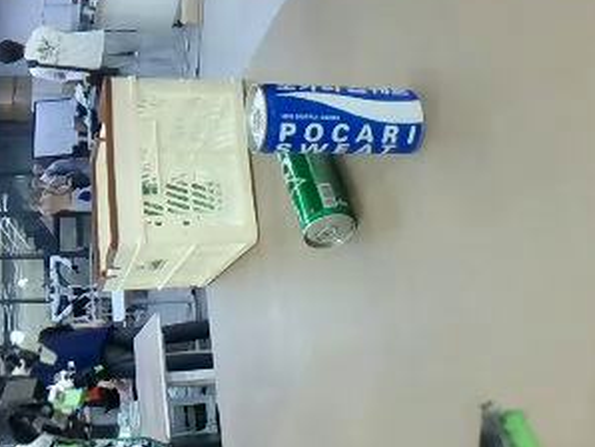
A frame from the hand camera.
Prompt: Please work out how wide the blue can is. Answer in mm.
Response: 47 millimeters, roughly.

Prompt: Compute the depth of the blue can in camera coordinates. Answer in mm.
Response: Close to 514 millimeters.

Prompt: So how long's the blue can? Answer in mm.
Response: Estimated 135 millimeters.

